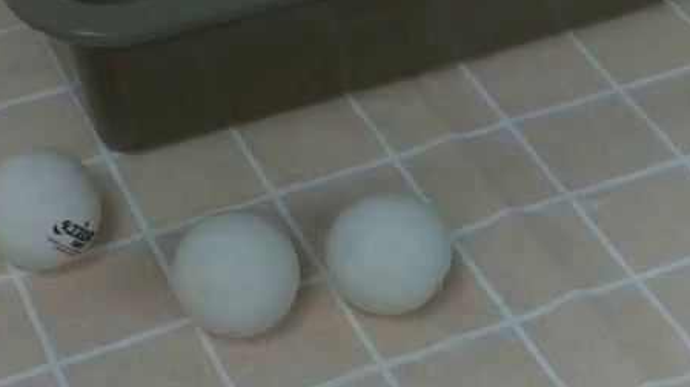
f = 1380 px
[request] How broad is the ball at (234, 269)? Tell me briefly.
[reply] roughly 39 millimeters
